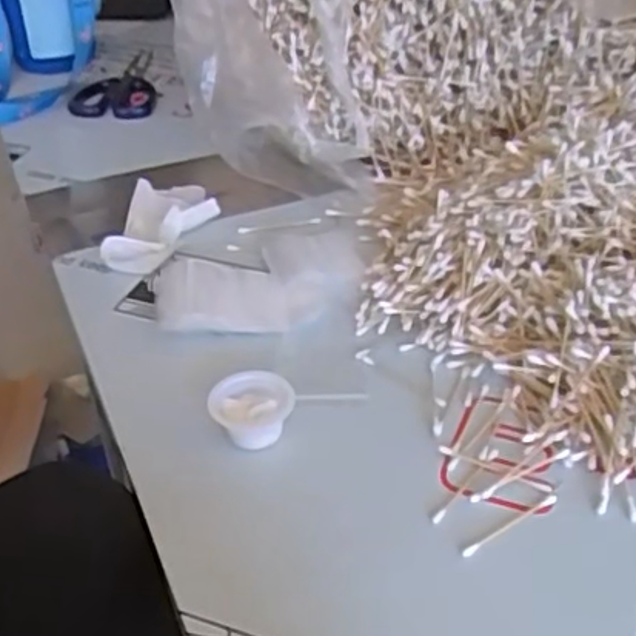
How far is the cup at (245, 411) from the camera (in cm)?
57.1
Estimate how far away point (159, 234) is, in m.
0.74
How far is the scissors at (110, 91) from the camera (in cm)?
99.2
